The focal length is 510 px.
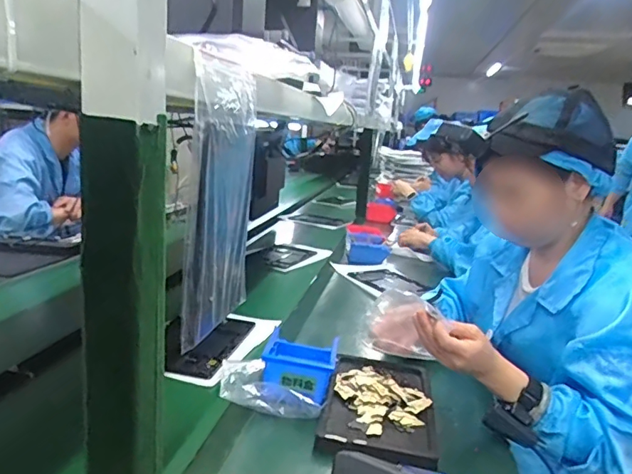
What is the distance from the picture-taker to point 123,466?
375 mm

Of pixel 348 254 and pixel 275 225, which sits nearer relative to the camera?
pixel 348 254

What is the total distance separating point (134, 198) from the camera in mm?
329

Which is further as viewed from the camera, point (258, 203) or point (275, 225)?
point (275, 225)

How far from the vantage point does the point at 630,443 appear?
65.1 cm

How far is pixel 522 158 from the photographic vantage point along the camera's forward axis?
0.732m

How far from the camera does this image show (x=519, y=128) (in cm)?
72.9

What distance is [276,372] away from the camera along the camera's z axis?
727 millimetres

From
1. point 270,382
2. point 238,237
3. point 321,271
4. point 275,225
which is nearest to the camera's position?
point 238,237

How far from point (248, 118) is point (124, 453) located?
39.5 centimetres

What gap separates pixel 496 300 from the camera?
91.1cm

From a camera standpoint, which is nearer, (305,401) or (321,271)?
(305,401)

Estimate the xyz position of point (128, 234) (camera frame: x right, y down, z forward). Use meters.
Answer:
(-0.122, -0.002, 0.334)

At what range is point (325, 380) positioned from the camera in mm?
716

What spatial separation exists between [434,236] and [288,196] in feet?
4.339

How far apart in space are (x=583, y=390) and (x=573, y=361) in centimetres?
3.9

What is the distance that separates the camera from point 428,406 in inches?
28.48

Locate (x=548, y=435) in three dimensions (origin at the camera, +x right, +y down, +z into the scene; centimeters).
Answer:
(31.3, 26.8, 68.8)

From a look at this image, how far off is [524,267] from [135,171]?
71.6cm

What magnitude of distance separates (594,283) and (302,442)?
0.467m

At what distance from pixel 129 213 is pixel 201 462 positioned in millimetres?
389

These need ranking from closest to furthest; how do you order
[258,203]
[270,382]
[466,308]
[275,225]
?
[270,382], [466,308], [258,203], [275,225]

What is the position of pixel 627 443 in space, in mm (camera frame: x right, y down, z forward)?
(398, 263, 653)
